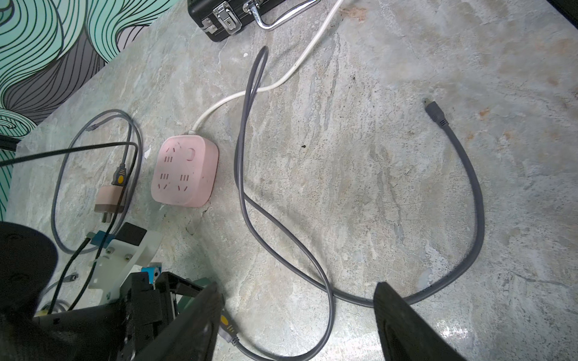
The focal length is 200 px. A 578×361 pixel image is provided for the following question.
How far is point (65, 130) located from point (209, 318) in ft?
2.377

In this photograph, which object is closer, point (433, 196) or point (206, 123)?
point (433, 196)

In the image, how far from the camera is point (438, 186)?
0.670ft

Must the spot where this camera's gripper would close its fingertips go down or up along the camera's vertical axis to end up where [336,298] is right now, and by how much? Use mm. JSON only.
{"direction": "down", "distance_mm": 69}

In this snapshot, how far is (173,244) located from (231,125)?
19.2cm

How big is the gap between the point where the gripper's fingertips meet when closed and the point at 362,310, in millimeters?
148

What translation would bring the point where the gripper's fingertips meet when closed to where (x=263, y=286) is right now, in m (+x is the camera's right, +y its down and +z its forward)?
(-0.037, 0.071, 0.150)

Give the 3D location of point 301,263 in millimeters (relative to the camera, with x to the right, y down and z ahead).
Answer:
(8, 92, 236)

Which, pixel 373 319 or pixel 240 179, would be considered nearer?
pixel 373 319

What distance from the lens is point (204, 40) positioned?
393 millimetres

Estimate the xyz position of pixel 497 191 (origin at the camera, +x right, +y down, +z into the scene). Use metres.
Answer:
(0.188, 0.012, 0.187)

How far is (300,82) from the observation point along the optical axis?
0.958 ft

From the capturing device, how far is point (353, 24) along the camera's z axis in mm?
281

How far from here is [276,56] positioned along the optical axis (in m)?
0.319

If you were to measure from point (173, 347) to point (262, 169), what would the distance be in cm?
22.9

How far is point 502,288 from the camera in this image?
6.76 inches

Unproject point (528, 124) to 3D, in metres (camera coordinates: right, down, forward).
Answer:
(0.219, -0.047, 0.189)

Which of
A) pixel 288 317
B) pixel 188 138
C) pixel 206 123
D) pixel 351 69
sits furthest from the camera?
pixel 206 123

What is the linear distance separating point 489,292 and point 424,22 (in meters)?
0.278

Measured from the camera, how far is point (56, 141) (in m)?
0.523

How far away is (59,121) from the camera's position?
1.784 ft

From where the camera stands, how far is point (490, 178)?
0.625ft

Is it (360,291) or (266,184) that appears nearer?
(360,291)

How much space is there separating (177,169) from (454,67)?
37.1cm

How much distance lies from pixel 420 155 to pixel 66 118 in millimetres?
811

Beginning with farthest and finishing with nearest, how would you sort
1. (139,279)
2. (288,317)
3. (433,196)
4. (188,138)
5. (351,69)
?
(188,138)
(351,69)
(288,317)
(433,196)
(139,279)

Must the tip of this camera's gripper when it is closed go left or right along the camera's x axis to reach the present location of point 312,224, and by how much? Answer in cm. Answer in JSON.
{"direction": "right", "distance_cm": 2.1}
